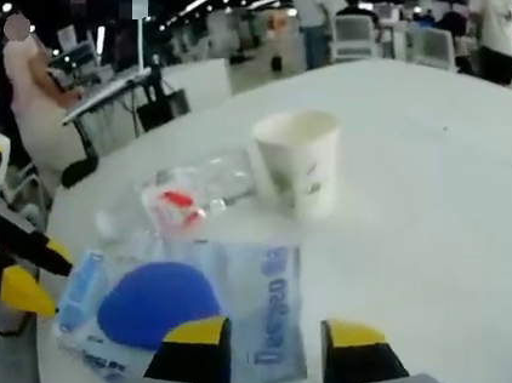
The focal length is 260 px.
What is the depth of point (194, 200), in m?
0.232
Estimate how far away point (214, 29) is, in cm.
418.1
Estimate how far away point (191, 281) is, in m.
0.173
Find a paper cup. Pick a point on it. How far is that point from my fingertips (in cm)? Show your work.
Where the fingertips would meet: at (295, 313), depth: about 12.8 cm
Paper cup: at (312, 141), depth: about 18.3 cm
Forward = object depth - fingertip depth = 18.3 - 12.8 = 5.5 cm
Right of the fingertips: about 1.7 cm
Down from the fingertips: about -10.5 cm
Distance = sqrt(forward^2 + right^2 + down^2) = sqrt(5.5^2 + 1.7^2 + (-10.5)^2) = 12.0 cm
